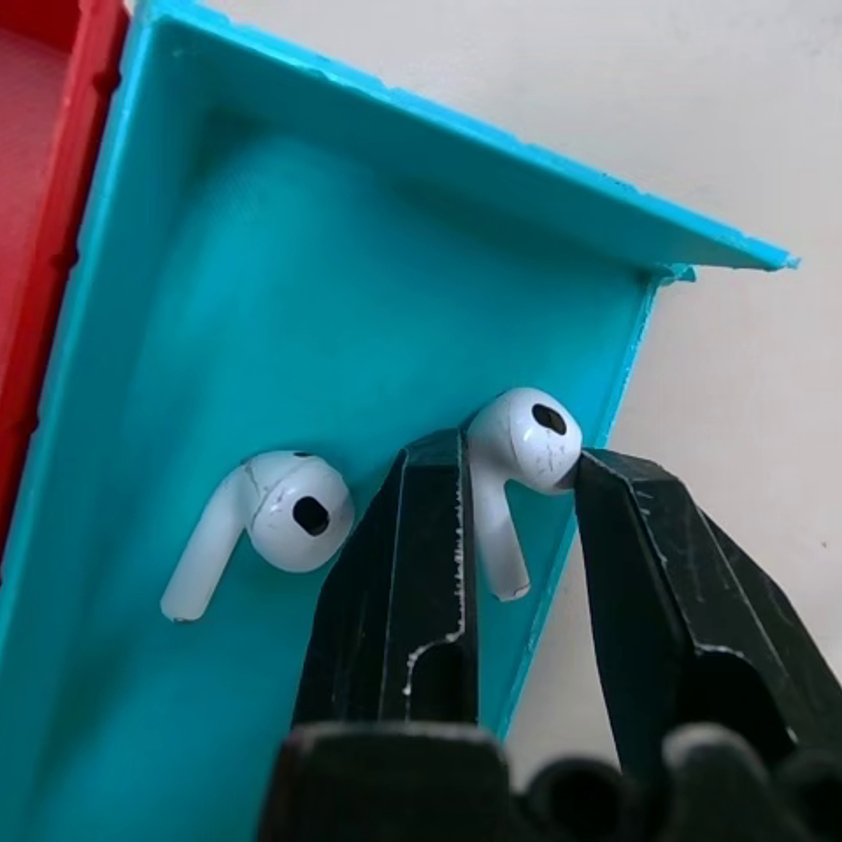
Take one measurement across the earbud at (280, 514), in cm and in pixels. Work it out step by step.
Actual span ≈ 2.5 cm
Edge pixels: (181, 556), (346, 487)
Apparent span = √((346 - 181)² + (556 - 487)²) = 179 px
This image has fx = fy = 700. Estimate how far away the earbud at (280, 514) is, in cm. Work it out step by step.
Depth = focal length · actual span / apparent span = 700 · 2.5 / 179 = 9.8 cm
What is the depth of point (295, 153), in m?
0.091
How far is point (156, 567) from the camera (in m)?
0.098
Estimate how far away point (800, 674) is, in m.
0.062
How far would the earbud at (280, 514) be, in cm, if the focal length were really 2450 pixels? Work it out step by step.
Depth = focal length · actual span / apparent span = 2450 · 2.5 / 179 = 34.2 cm
